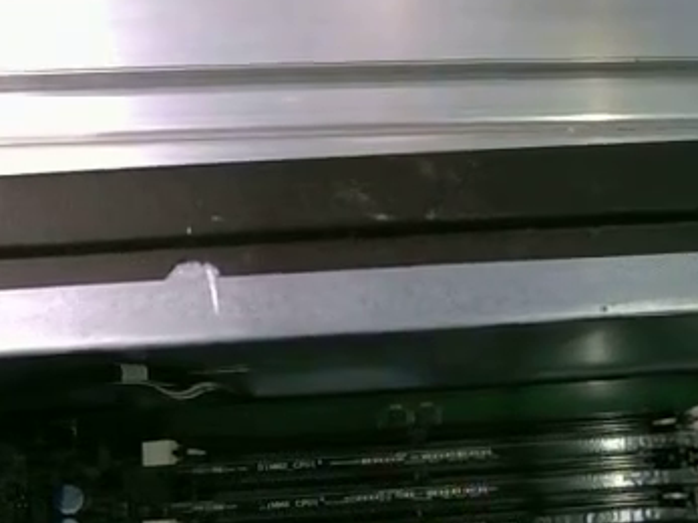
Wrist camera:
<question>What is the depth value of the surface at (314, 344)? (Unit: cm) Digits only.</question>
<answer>8.6</answer>
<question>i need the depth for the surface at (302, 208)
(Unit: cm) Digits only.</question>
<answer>8.2</answer>
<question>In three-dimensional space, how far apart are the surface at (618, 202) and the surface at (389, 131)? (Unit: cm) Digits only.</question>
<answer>19.4</answer>
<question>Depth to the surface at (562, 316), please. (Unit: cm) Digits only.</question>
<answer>8.2</answer>
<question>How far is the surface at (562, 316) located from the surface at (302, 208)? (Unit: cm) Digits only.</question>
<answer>2.9</answer>
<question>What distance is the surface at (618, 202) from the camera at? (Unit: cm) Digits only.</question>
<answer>8.4</answer>
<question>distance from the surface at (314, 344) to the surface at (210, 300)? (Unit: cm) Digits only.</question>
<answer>1.3</answer>
